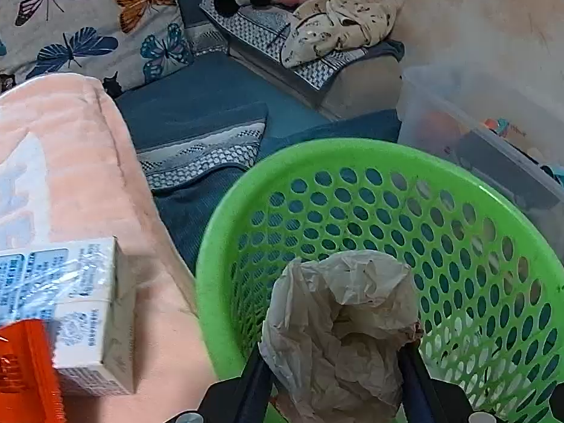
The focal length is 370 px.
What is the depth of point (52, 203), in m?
0.206
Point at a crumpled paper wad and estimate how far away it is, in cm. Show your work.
Position in the image: (343, 337)
Edge pixels: (262, 325), (397, 362)
Size in pixels = sqrt((397 - 262)^2 + (362 - 325)^2) = 140 px
True size ≈ 4.0 cm
Depth = focal length * true size / size in pixels = 370 * 4.0 / 140 = 10.6 cm
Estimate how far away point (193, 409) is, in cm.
15.1
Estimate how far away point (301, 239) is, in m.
0.325
